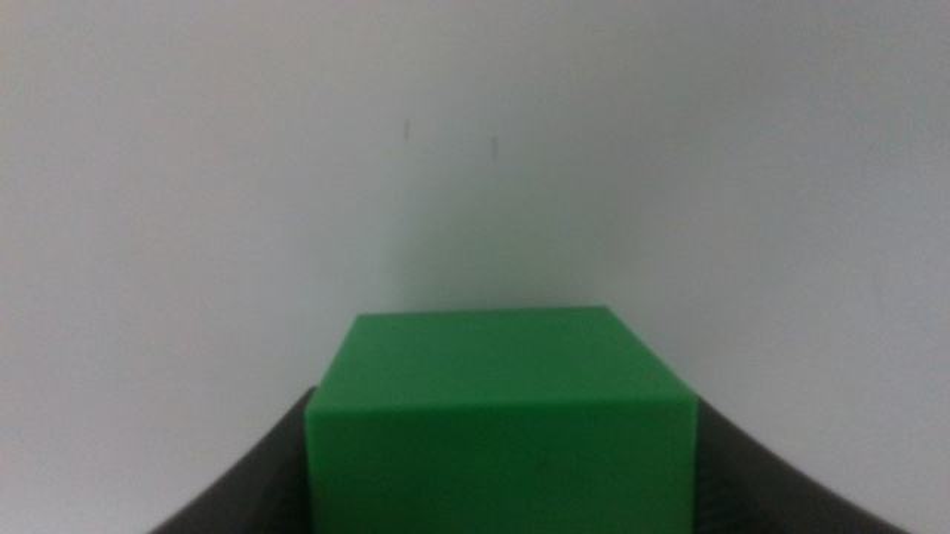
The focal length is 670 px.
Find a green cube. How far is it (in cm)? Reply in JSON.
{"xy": [502, 420], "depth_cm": 9.3}
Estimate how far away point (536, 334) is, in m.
0.130
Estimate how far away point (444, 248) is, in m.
0.146
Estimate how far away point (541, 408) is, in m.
0.094
